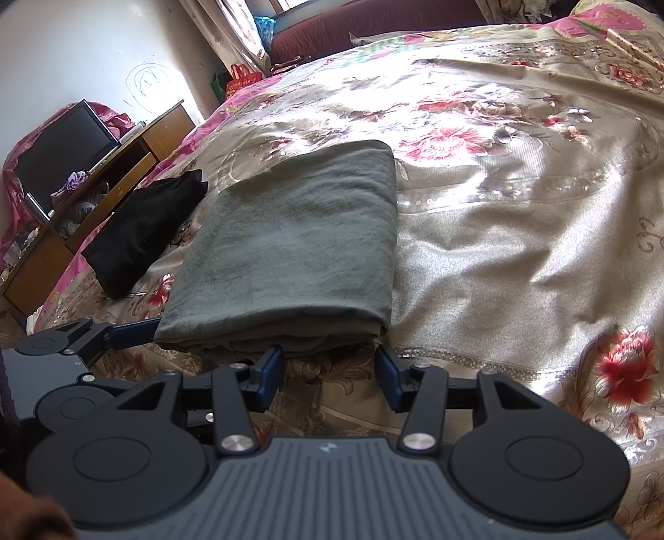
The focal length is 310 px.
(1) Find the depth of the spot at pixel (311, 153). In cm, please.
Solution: 30.8
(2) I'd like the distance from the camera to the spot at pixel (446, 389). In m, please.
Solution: 0.079
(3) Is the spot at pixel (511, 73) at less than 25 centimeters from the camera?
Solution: no
